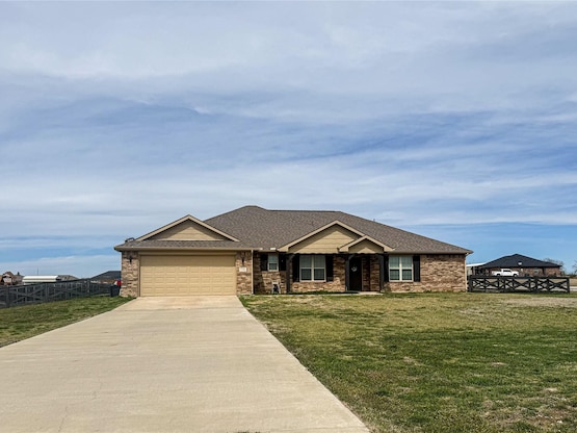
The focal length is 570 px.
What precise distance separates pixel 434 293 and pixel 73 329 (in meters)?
20.5

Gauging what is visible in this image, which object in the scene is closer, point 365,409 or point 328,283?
point 365,409

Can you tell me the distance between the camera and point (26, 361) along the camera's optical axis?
10.7 metres

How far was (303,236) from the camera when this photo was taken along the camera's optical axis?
30193 millimetres

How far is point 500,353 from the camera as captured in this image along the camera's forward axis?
10479mm

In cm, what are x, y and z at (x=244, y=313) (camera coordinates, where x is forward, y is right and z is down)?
(1872, -144, 321)

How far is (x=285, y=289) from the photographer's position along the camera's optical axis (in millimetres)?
30336

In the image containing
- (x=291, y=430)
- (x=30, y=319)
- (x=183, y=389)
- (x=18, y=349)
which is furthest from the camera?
(x=30, y=319)

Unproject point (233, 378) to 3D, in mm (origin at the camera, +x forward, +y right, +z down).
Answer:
(8635, -837, 2461)

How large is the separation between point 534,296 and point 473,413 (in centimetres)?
2418

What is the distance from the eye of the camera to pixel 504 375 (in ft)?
27.7

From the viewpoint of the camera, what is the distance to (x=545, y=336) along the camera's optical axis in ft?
42.2

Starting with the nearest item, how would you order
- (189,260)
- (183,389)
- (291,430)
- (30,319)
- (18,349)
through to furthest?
(291,430)
(183,389)
(18,349)
(30,319)
(189,260)

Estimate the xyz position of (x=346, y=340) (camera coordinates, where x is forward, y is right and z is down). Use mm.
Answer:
(12422, 1280, 2732)

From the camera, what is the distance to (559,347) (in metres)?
11.2

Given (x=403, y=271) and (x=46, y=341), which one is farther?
(x=403, y=271)

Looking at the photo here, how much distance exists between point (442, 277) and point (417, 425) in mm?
27067

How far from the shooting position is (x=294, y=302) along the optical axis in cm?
2373

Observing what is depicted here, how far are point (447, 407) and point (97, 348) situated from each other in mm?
8148

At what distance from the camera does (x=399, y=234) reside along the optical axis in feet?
113

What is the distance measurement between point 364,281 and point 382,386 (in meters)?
24.9

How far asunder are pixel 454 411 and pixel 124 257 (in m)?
22.9
